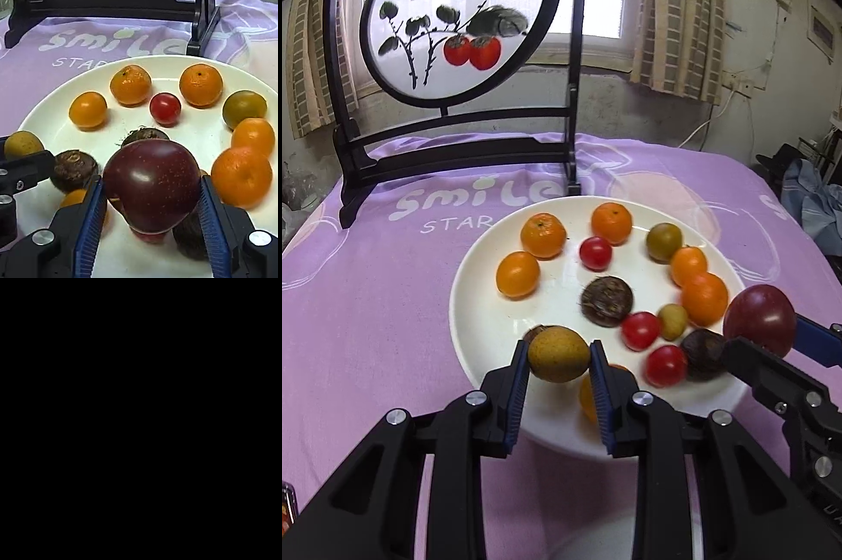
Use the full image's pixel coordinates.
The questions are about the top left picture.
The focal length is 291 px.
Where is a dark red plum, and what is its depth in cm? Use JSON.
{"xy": [151, 187], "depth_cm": 10.0}
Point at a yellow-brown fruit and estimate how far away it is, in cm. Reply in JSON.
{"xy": [22, 145], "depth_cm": 16.8}
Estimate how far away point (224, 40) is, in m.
0.404
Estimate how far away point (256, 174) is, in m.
0.188
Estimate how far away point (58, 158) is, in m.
0.230
